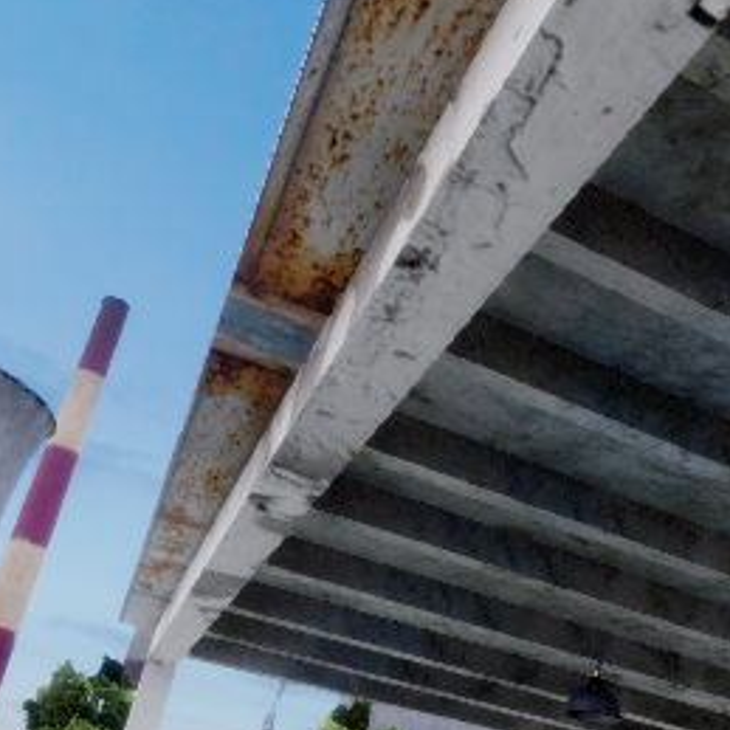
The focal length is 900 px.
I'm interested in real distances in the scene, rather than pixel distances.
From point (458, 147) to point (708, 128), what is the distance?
114 cm

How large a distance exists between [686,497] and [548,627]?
2.55 meters

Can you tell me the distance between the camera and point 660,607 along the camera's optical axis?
21.3 ft

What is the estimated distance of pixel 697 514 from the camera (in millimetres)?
5627

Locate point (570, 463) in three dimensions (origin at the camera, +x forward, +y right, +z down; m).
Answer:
(5.46, 1.28, 0.61)

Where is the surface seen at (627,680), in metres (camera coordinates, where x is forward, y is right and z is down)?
(8.71, 2.72, 3.27)

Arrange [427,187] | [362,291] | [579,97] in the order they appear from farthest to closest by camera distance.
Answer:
1. [362,291]
2. [427,187]
3. [579,97]

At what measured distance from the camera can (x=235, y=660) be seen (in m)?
9.84

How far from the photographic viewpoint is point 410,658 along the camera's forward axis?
332 inches

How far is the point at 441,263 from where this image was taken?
276cm

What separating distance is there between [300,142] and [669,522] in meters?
3.75

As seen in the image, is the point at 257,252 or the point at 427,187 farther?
the point at 257,252

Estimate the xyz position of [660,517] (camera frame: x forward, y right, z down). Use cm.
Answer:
(566, 195, 99)

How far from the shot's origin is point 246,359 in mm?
4395

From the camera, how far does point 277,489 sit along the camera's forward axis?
4.59 metres

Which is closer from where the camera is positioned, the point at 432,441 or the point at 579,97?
the point at 579,97

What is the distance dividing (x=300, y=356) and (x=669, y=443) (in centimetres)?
191

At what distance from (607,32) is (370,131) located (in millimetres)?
1106

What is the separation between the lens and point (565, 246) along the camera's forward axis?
11.1 feet

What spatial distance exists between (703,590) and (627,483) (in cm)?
175

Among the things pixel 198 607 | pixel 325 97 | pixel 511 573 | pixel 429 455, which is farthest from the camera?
pixel 198 607

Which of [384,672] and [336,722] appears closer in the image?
[384,672]

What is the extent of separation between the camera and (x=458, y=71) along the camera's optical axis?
8.90 feet
